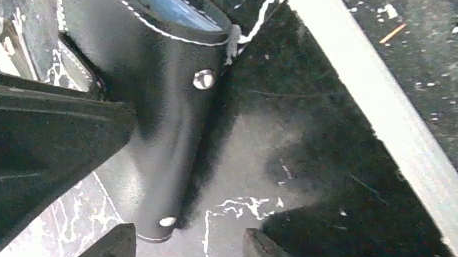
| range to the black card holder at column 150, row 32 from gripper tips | 7 centimetres. |
